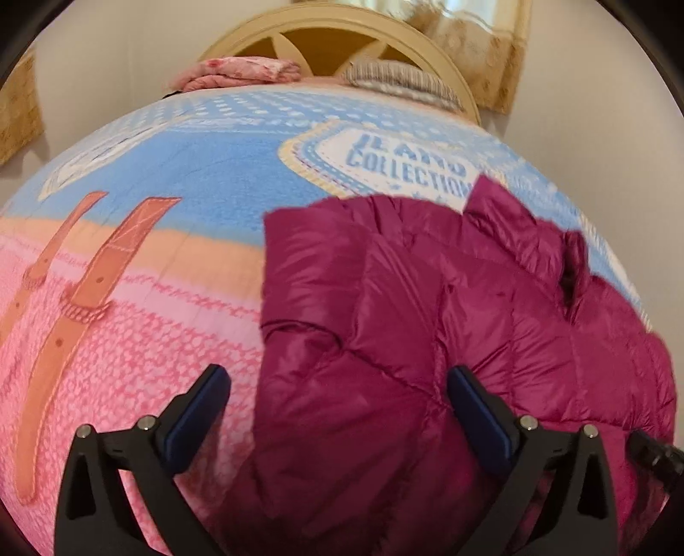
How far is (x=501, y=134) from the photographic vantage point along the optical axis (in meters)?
1.26

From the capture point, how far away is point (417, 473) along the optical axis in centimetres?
7.6

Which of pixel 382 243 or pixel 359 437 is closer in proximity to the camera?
pixel 359 437

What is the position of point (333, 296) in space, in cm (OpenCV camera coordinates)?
(0.0, 0.2, 10.7)

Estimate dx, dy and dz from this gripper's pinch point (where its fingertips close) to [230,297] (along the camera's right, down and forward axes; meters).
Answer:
(-0.054, -0.031, 0.002)

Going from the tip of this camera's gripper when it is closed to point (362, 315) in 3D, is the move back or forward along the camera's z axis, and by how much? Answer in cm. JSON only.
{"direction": "back", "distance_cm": 2.5}

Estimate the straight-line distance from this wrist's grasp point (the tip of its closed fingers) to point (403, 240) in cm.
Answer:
7.8

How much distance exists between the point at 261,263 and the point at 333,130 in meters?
0.31

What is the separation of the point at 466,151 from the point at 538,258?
0.36m

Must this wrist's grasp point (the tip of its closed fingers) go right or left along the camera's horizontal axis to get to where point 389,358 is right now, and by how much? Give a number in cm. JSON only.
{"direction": "right", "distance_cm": 2.3}

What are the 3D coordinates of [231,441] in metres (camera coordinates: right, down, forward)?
(-0.040, 0.060, 0.087)

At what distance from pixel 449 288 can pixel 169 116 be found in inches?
25.93

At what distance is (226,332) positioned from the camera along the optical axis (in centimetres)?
11.9

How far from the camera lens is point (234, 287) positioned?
137mm

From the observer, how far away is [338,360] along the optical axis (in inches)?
3.86

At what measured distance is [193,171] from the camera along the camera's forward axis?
22.4 centimetres

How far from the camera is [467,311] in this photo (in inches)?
4.71

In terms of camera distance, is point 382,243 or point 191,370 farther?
point 382,243

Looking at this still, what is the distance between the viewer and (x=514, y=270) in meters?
0.16

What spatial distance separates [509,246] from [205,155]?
32.3 centimetres

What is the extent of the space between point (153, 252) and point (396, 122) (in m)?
0.53

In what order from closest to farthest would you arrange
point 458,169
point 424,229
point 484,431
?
point 484,431 → point 424,229 → point 458,169

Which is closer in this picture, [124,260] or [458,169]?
[124,260]

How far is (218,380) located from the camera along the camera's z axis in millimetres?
91

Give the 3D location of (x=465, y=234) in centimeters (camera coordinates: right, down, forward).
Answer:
(9.4, -4.0, 16.6)

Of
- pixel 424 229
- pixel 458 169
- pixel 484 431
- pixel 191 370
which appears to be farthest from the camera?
pixel 458 169

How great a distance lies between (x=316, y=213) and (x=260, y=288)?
5.0cm
